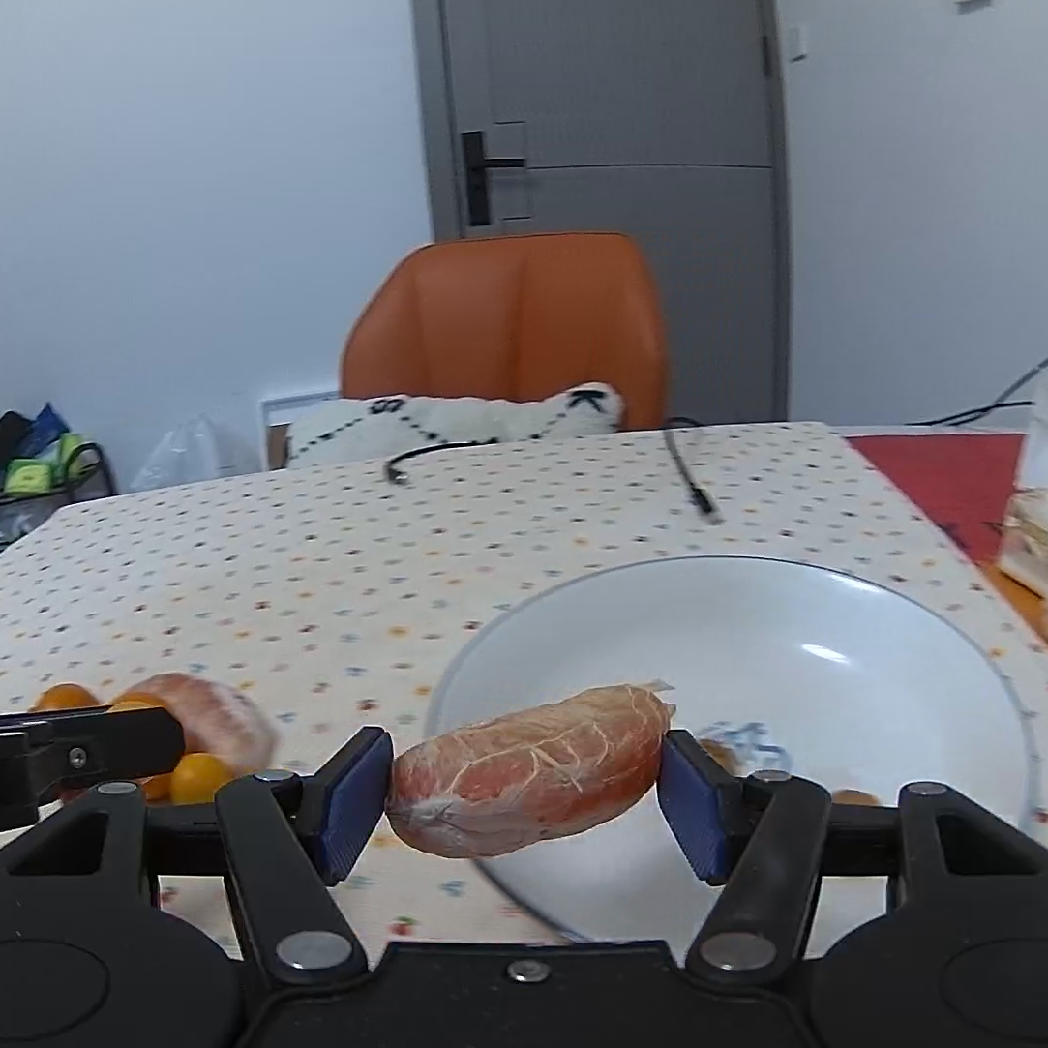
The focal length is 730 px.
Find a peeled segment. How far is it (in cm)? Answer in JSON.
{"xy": [488, 789], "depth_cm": 12.1}
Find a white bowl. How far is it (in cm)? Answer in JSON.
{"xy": [875, 698], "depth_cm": 25.9}
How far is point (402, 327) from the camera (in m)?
0.99
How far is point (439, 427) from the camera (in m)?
0.92
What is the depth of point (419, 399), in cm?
94.9
